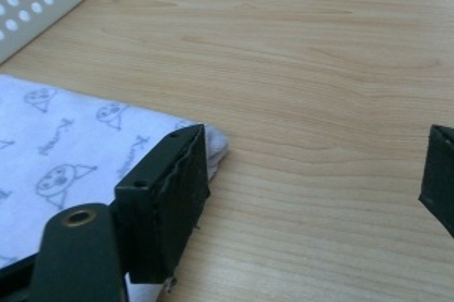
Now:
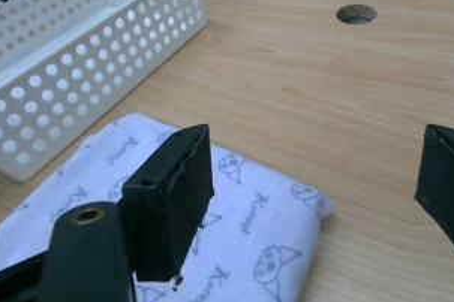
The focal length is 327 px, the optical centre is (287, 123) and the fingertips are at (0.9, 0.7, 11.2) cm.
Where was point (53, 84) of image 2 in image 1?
out of view
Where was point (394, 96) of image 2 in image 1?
[301, 32]
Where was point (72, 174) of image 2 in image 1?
out of view
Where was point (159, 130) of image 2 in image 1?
[28, 89]
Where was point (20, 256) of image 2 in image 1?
out of view
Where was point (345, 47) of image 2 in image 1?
out of view
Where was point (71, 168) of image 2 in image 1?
out of view
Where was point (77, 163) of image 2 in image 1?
out of view
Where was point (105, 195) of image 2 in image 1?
out of view
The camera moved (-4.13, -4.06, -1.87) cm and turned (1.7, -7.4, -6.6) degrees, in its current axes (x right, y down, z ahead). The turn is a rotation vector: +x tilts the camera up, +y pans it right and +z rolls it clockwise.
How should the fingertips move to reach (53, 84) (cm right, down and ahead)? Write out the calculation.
In image 1: out of view, so can't triangulate
Estimated depth ≈ 26.6 cm
Right of the camera ≈ -19.2 cm
Down from the camera ≈ -3.2 cm
From the fingertips = (right, down, depth) - fingertips = (-19.2, -3.2, 26.6) - (0.9, 0.7, 11.2) = (-20.1, -3.9, 15.4) cm
Between the fingers? no
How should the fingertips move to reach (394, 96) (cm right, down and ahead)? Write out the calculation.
In image 1: (301, 32)
Lens distortion: small
With the camera's turn undone = (301, 32) rotated by (-1.7, 7.4, 6.6) degrees = (353, 46)
Parallax in y = 46 - 96 = -50 px
Pixels from centre = 46 - 123 = -77 px
Depth = (focal length * move down - pixels from centre * move ahead) / parallax = (327 * (-4.06) - (-77) * (-1.87)) / (-50) = (-1327.62 - 143.99) / (-50) = -1471.61 / (-50) = 29.4 cm
Right of the camera = (x - centre x) * depth / focal length = (394 - 287) * 29.4 / 327 = 9.6 cm
Down from the camera = (y - centre y) * depth / focal length = (96 - 123) * 29.4 / 327 = -2.4 cm
From the fingertips = (right, down, depth) - fingertips = (9.6, -2.4, 29.4) - (0.9, 0.7, 11.2) = (8.7, -3.1, 18.2) cm
Between the fingers? no
